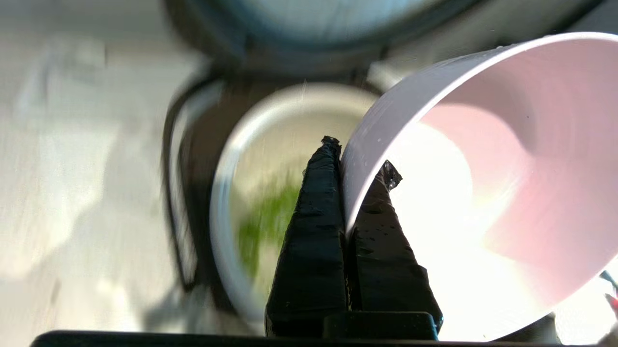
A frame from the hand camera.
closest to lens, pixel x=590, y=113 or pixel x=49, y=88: Pixel x=590, y=113
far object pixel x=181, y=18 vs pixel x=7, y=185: Pixel x=181, y=18
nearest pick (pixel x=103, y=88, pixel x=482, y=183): Pixel x=482, y=183
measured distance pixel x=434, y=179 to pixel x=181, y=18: 36 centimeters
